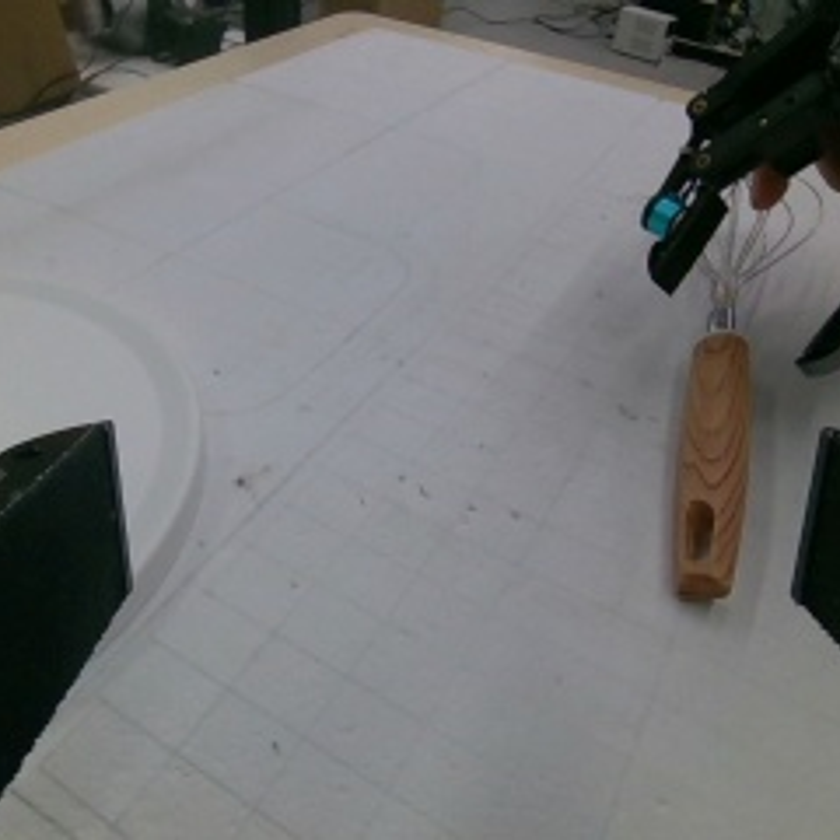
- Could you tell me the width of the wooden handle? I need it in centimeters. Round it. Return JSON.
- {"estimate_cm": 2}
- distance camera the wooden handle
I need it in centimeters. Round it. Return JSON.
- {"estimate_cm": 27}
